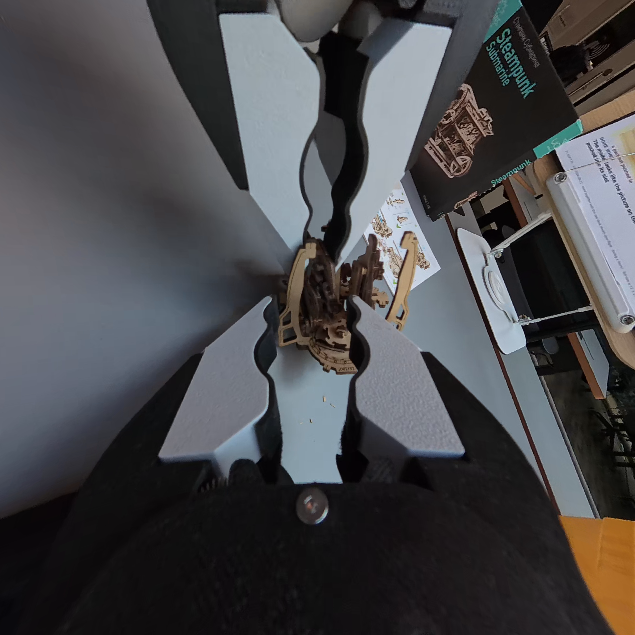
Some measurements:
Q1. From where this photo was taken, how far away is the model @ x=318, y=310?
a) 0.137 metres b) 0.071 metres
A1. a

Q2. Report the depth value at the spot at x=340, y=165.
a) 0.040 metres b) 0.070 metres c) 0.123 metres
A2. c

Q3. Judging by depth only, is the spot at x=17, y=212 nearer to the viewer than the spot at x=598, y=2?
a) Yes b) No
A3. a

Q4. Determine whether the spot at x=332, y=255 is located at a distance greater than 0.27 metres from the camera.
a) No b) Yes
A4. a

Q5. whats closer to the camera the spot at x=232, y=190 or the spot at x=73, y=159
a) the spot at x=232, y=190 b) the spot at x=73, y=159
A5. b

Q6. Camera-to-spot at x=481, y=224 range?
a) 1.953 metres b) 0.918 metres c) 0.203 metres d) 0.432 metres
A6. a

Q7. What is the direct line distance between the model @ x=318, y=310 and the spot at x=332, y=255?
a) 0.028 metres b) 0.013 metres c) 0.006 metres
A7. a

Q8. In the actual world, the spot at x=17, y=212 is how far from the spot at x=232, y=190?
a) 0.109 metres b) 0.154 metres
A8. a

